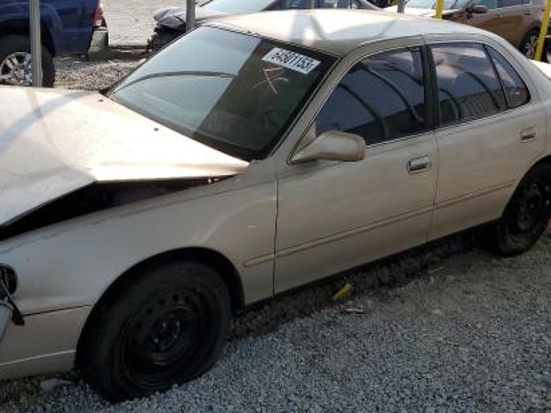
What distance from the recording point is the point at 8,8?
775 cm

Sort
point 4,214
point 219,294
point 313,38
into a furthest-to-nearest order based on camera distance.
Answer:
point 313,38 → point 219,294 → point 4,214

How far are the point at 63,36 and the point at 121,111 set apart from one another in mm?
5282

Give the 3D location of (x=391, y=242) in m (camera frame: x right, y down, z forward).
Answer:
(0.64, 0.20, 3.84)

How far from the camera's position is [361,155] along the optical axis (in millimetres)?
3161

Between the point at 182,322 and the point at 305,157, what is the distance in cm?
95

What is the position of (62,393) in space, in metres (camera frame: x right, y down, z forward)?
(-0.96, 0.84, 3.04)

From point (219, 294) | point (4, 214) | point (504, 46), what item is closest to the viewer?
point (4, 214)

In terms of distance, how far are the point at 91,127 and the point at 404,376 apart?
6.33 feet

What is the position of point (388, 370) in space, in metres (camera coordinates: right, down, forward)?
(0.55, 0.81, 3.41)

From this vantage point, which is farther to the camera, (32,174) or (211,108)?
(211,108)

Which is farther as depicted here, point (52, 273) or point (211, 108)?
point (211, 108)

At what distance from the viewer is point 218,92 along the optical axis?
355 centimetres

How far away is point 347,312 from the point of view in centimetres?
396

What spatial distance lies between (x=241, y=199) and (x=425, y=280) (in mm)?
1900

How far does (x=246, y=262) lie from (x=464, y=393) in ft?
3.96

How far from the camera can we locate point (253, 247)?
3139mm

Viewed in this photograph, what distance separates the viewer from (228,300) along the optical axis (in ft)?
10.3

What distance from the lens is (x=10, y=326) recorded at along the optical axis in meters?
2.51

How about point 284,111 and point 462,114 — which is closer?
point 284,111

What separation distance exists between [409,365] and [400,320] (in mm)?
470

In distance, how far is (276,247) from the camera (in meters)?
3.24

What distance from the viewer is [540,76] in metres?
4.73
